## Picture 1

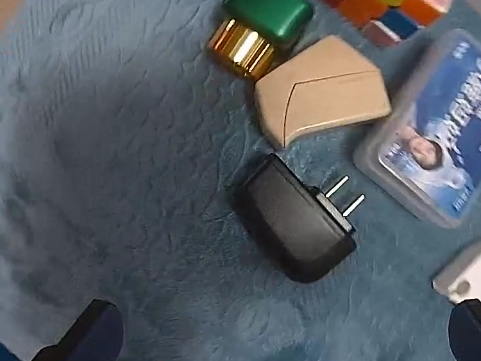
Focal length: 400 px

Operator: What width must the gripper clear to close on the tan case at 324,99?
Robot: 4.4 centimeters
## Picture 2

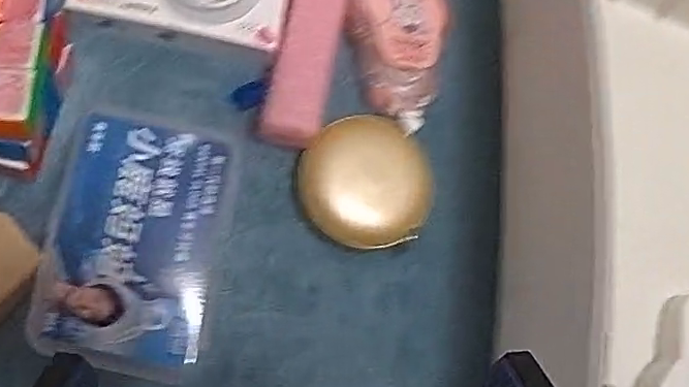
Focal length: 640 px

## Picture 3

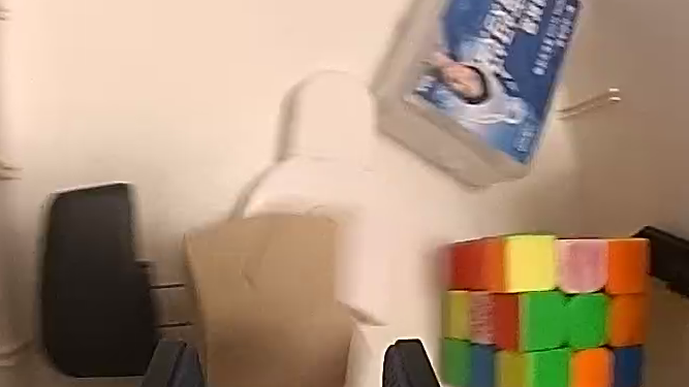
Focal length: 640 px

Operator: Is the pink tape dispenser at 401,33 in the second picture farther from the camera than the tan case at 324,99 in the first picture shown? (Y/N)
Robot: Y
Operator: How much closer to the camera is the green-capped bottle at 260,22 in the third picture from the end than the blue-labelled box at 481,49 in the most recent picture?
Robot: 3.0 centimeters
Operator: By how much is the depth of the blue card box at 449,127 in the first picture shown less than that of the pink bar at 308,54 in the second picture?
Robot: 5.2 centimeters
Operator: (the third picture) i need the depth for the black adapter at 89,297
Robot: 18.4 centimeters
